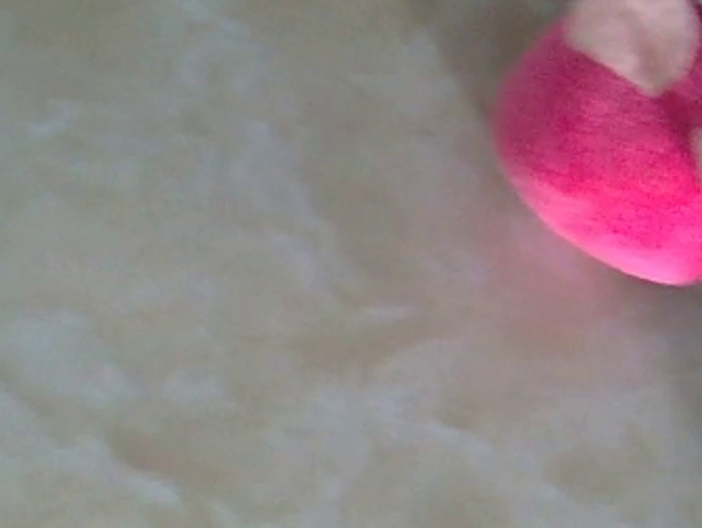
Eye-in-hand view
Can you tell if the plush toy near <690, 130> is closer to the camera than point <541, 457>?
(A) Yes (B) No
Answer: (A) Yes
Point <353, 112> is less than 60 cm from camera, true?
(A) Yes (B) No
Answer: (A) Yes
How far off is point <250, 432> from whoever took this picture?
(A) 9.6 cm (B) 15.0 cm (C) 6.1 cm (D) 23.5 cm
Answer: (D) 23.5 cm
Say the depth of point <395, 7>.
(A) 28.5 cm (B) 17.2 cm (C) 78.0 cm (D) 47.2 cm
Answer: (A) 28.5 cm
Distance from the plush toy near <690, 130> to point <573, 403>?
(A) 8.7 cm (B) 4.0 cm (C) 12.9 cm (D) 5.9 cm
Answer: (A) 8.7 cm
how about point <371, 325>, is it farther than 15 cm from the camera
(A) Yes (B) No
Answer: (A) Yes
